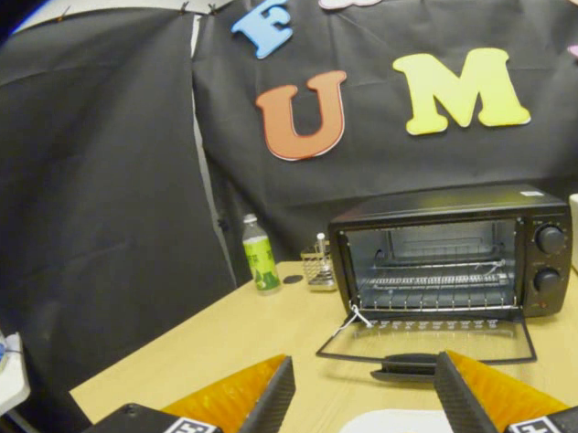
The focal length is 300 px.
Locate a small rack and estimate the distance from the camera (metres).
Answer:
(318, 267), 0.597 metres

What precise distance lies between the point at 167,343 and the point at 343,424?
0.42 metres

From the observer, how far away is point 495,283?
0.37m

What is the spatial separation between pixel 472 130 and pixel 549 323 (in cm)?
62.1

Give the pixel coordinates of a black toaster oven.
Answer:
(452, 251)

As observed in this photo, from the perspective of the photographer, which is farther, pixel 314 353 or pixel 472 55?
pixel 472 55

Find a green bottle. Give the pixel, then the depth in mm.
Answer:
[261,254], 643 mm

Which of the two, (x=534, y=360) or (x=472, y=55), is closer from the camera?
(x=534, y=360)

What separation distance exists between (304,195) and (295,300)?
442mm

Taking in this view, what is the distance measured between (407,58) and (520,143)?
0.45 meters

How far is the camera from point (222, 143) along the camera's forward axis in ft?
3.34

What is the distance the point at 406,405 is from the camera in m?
0.23

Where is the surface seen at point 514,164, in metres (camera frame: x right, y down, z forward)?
(0.584, -0.179, 0.606)

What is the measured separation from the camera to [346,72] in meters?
0.81

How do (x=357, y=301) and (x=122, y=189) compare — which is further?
(x=122, y=189)

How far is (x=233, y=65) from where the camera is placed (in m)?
1.00

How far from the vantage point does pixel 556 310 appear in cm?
25.1

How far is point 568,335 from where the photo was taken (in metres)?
0.22

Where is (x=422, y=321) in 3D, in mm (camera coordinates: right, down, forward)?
(194, 182, 384)

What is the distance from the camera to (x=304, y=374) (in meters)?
0.34
